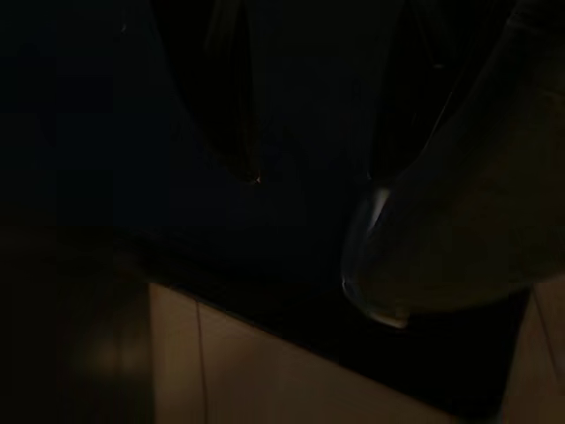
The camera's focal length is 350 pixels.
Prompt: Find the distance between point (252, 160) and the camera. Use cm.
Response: I'd estimate 9.1 cm.

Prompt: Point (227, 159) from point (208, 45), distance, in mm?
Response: Approximately 31 mm.

